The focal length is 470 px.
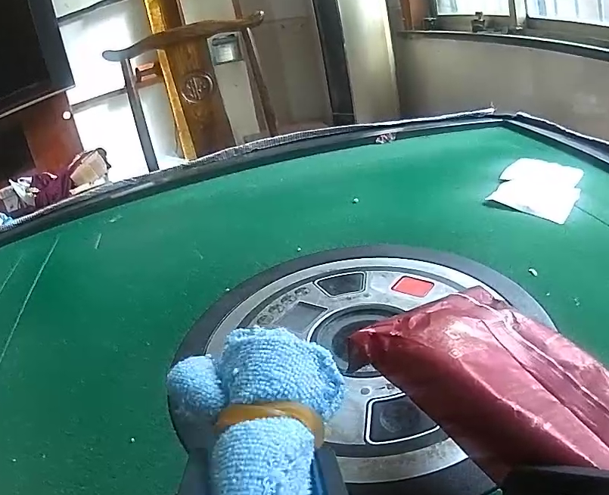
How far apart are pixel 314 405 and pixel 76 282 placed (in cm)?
35.3

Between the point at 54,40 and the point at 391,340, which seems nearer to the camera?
the point at 391,340

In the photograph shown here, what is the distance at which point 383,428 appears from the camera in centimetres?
20.3

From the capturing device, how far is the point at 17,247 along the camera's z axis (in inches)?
20.67

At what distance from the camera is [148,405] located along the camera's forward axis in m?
0.24

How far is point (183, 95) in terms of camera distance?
4.161 feet

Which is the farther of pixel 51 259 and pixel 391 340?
pixel 51 259

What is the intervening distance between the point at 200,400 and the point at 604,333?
24.5 cm

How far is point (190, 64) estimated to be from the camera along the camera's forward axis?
4.100ft

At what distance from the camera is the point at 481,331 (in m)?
0.15

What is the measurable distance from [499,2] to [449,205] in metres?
1.72

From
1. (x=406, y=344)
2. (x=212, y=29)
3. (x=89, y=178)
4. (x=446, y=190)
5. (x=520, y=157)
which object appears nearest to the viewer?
(x=406, y=344)

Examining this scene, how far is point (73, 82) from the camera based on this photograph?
1.97 metres

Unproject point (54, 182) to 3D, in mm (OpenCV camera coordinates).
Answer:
(-1230, -373, 2094)

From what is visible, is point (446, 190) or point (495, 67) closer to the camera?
point (446, 190)

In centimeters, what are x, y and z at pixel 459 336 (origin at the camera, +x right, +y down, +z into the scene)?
(5.3, 2.8, 15.0)

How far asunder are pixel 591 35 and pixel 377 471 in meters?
1.61

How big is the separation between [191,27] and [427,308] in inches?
50.42

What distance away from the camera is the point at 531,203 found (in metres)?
0.41

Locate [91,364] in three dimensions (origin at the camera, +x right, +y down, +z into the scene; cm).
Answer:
(-14.1, 7.4, 28.0)

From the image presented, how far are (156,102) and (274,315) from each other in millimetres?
2255

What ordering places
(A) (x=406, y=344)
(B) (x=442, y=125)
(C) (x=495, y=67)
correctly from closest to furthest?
(A) (x=406, y=344), (B) (x=442, y=125), (C) (x=495, y=67)

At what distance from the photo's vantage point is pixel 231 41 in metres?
2.13
